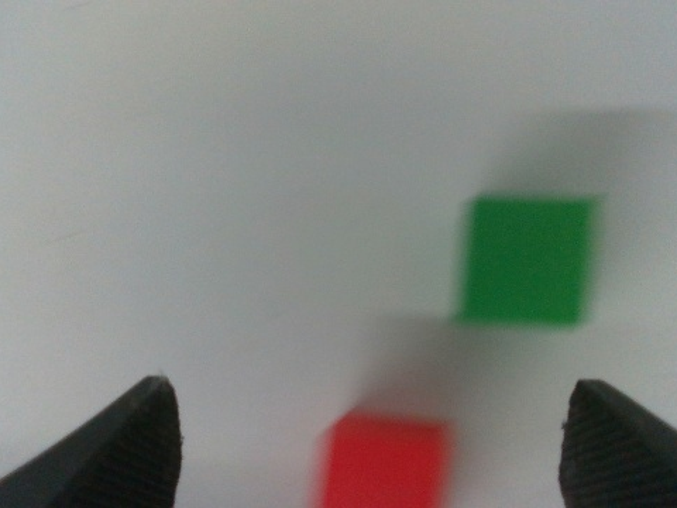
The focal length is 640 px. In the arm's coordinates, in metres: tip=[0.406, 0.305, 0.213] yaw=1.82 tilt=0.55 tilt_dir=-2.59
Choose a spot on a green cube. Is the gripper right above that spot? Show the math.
Green cube: pixel (528, 233)
Going straight down, the gripper lands at: (418, 394)
Error right in the picture ≈ 0.050 m
Error up in the picture ≈ 0.069 m
Picture right, in the arm's axes = (cos(yaw), sin(yaw)) = (cos(1.82), sin(1.82)) = (-0.247, 0.969)
Picture up, in the arm's axes = (-sin(yaw), cos(yaw)) = (-0.969, -0.247)
Move = error right × picture right + error up × picture up = 0.050 × (-0.247, 0.969) + 0.069 × (-0.969, -0.247) = (-0.079, 0.031) m
Target = tip + move = (0.406, 0.305) + (-0.079, 0.031) = (0.327, 0.336) m
Distance to move = √((-0.079)² + 0.031²) = 0.085 m
Lined up (within 0.02 m)? 0.085 ≥ 0.02, so no
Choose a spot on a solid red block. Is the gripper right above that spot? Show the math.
Solid red block: pixel (387, 460)
Going straight down, the gripper lands at: (418, 394)
Error right in the picture ≈ -0.013 m
Error up in the picture ≈ -0.027 m
Picture right, in the arm's axes = (cos(yaw), sin(yaw)) = (cos(1.82), sin(1.82)) = (-0.247, 0.969)
Picture up, in the arm's axes = (-sin(yaw), cos(yaw)) = (-0.969, -0.247)
Move = error right × picture right + error up × picture up = -0.013 × (-0.247, 0.969) + (-0.027) × (-0.969, -0.247) = (0.029, -0.006) m
Target = tip + move = (0.406, 0.305) + (0.029, -0.006) = (0.435, 0.299) m
Distance to move = √(0.029² + (-0.006)²) = 0.030 m
Lined up (within 0.02 m)? 0.030 ≥ 0.02, so no
